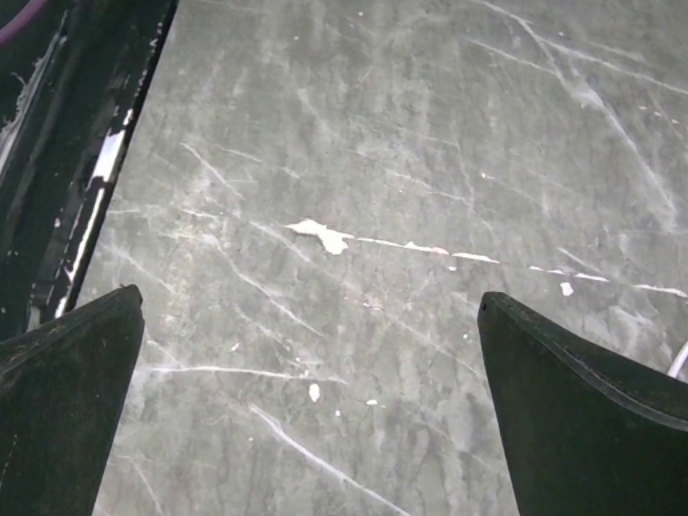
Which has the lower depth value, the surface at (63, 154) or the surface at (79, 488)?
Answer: the surface at (79, 488)
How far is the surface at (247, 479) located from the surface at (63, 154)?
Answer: around 20.9 cm
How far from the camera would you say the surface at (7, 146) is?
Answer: around 32.8 cm
